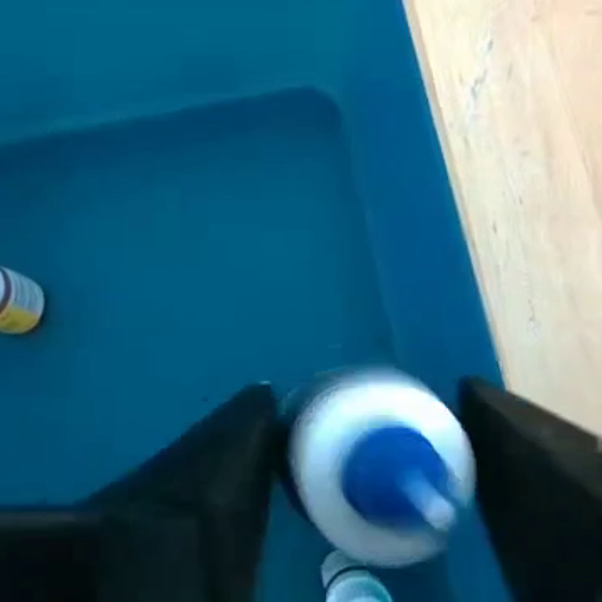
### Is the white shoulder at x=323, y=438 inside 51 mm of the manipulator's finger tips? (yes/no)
Yes.

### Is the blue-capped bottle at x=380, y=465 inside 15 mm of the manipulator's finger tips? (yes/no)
No.

